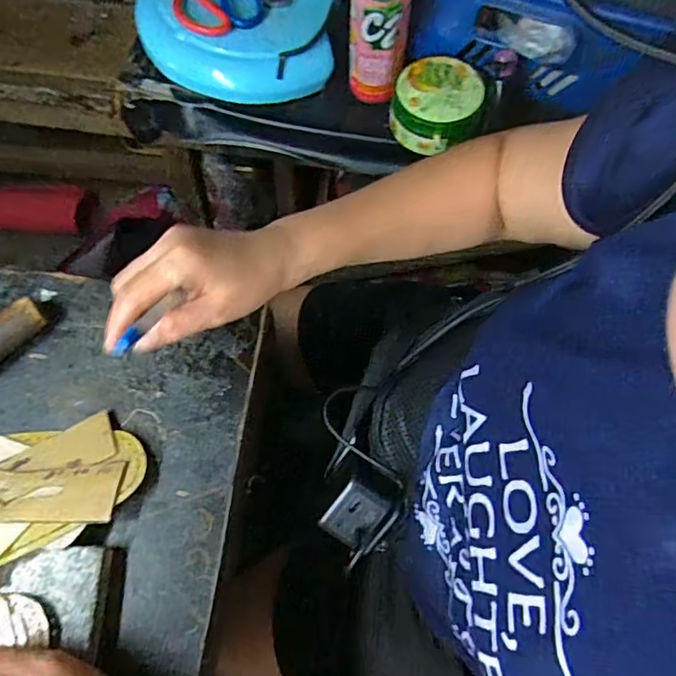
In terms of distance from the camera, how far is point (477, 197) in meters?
0.385

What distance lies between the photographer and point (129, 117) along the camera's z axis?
0.673m

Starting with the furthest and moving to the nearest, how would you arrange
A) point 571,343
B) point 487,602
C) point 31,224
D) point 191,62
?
point 31,224
point 191,62
point 487,602
point 571,343

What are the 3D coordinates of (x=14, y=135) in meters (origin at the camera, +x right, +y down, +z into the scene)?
(-0.684, -0.429, 1.079)

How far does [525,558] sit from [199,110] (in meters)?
0.589

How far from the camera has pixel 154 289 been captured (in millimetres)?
318

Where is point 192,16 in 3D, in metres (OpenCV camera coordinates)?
(-0.168, -0.372, 0.591)

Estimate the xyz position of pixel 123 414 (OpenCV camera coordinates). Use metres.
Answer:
(-0.160, 0.057, 0.391)

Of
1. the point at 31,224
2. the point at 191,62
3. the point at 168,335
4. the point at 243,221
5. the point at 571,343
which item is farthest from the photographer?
the point at 31,224

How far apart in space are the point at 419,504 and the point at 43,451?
10.69 inches

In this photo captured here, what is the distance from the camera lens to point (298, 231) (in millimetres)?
368

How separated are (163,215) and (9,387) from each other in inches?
31.31

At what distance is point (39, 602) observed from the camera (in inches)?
13.09

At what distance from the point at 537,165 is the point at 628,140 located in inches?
4.33

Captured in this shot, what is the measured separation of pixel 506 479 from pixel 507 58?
17.59 inches

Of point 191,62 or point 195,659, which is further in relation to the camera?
point 191,62

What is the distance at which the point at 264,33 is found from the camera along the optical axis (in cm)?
59.4

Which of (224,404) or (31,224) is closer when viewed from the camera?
(224,404)

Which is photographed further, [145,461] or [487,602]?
[145,461]

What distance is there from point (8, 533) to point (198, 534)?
11.8 centimetres

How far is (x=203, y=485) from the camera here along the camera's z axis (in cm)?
37.8

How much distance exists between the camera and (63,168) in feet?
3.743

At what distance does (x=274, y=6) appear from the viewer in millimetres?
613
